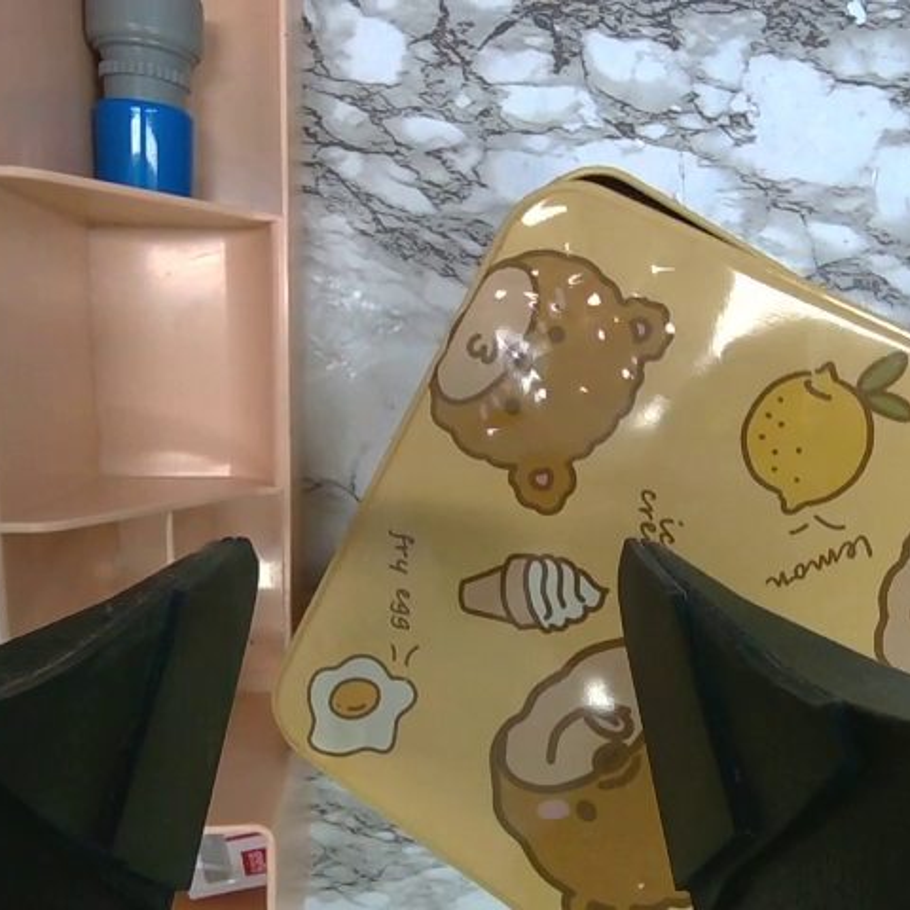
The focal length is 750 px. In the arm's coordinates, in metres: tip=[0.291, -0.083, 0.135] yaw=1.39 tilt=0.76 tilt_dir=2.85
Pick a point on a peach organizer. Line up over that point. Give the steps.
Peach organizer: pixel (131, 308)
Where the gripper would land: (421, 510)
Offset right in the picture ≈ -0.087 m
Offset up in the picture ≈ 0.057 m
Picture right, in the arm's axes = (cos(yaw), sin(yaw)) = (cos(1.39), sin(1.39)) = (0.180, 0.984)
Picture up, in the arm's axes = (-sin(yaw), cos(yaw)) = (-0.984, 0.180)
Move = offset right · picture right + offset up · picture up = -0.087 · (0.180, 0.984) + 0.057 · (-0.984, 0.180) = (-0.072, -0.075) m
Goal = tip + move = (0.291, -0.083) + (-0.072, -0.075) = (0.219, -0.158) m
Distance to move = √((-0.072)² + (-0.075)²) = 0.104 m
Lined up to begin with (within 0.02 m)? 0.104 ≥ 0.02, so no
